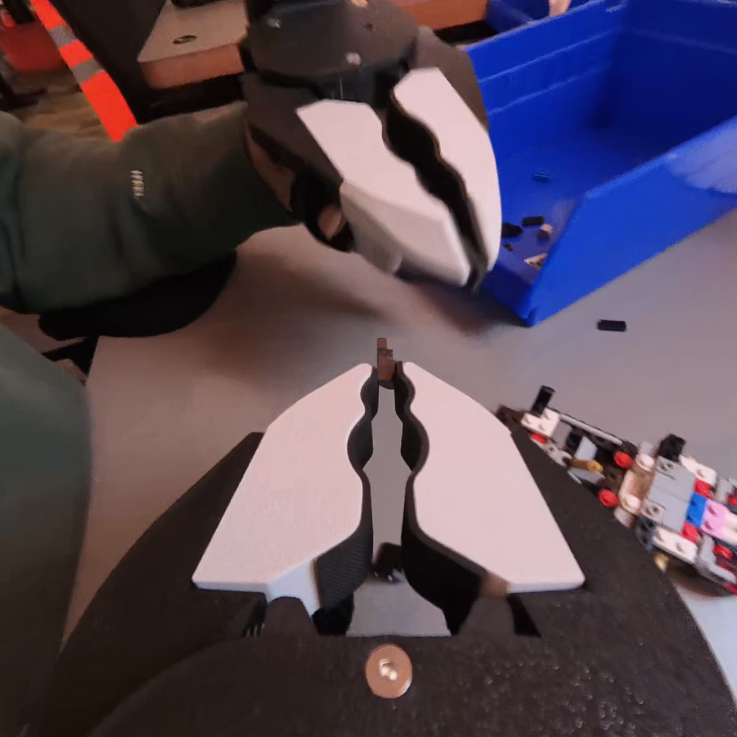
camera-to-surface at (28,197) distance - 29.1 centimeters
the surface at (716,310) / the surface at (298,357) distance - 29.0 centimeters
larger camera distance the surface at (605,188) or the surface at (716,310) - the surface at (716,310)
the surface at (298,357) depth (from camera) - 29.1 centimeters
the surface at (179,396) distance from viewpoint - 28.4 centimeters
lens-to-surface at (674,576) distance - 16.8 centimeters
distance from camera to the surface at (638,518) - 16.7 centimeters
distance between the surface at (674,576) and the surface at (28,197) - 44.5 centimeters
